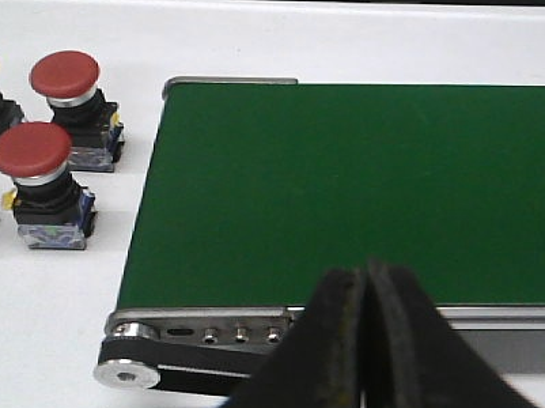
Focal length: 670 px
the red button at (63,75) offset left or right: left: 17 centimetres
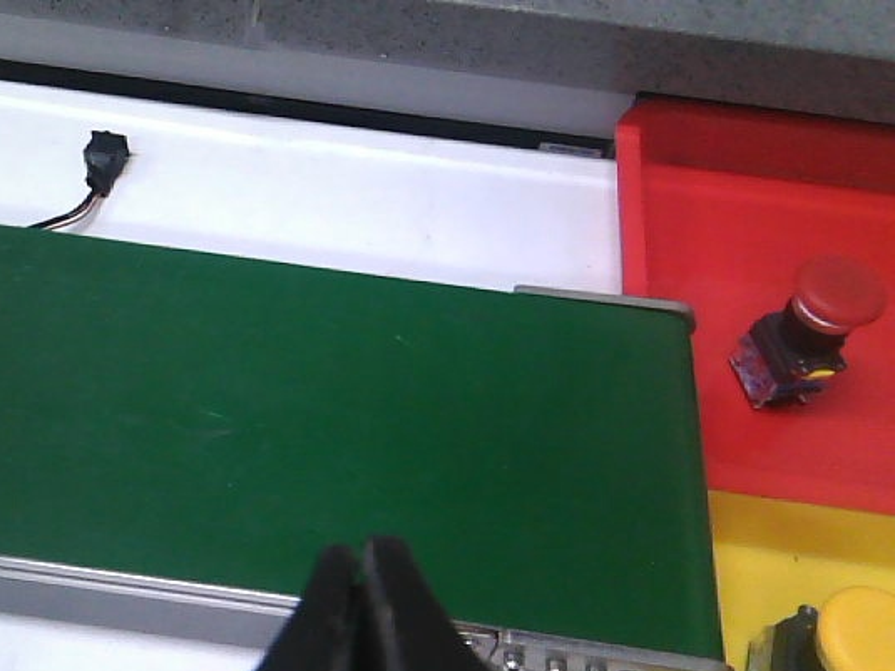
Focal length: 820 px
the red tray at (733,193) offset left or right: right: 22 centimetres
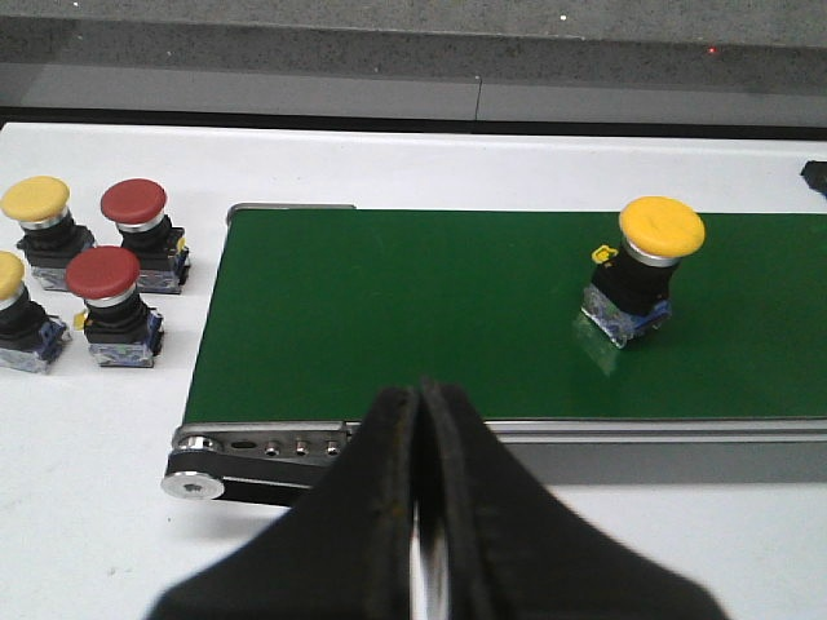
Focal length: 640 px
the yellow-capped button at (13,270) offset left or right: left: 21 centimetres
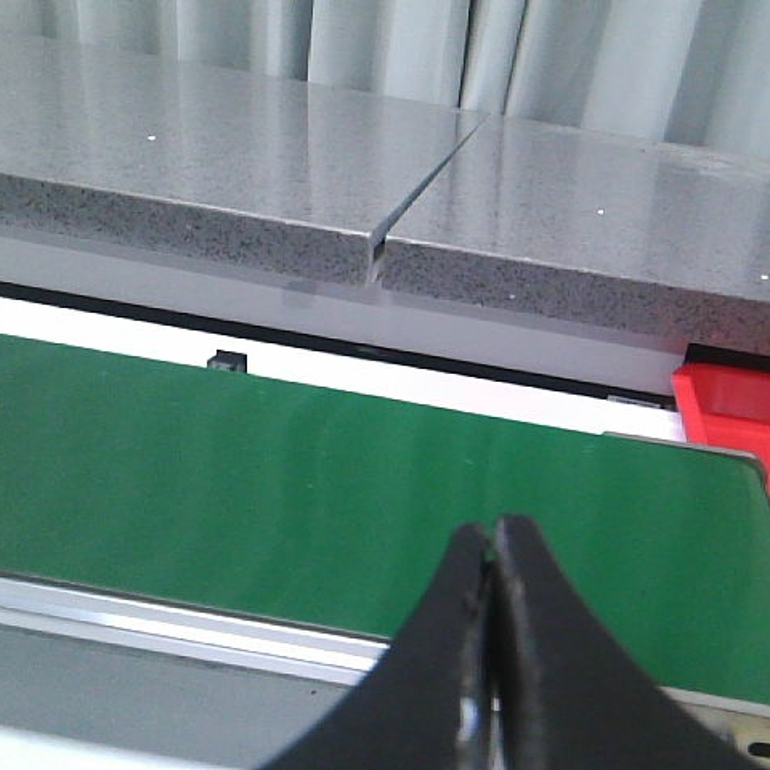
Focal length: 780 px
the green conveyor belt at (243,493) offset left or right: left: 9 centimetres
